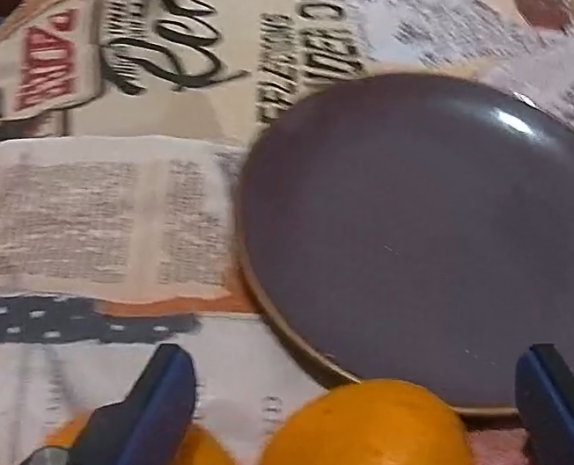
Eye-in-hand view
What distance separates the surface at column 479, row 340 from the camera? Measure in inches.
Depth: 7.7 in.
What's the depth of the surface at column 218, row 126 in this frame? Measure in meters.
Its depth is about 0.272 m.
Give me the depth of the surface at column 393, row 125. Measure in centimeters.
Estimated at 26.7 cm.
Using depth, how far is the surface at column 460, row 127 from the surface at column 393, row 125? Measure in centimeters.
3.7 cm or so.
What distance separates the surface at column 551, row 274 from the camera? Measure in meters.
0.215 m, roughly.
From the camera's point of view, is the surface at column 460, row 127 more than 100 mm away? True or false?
True
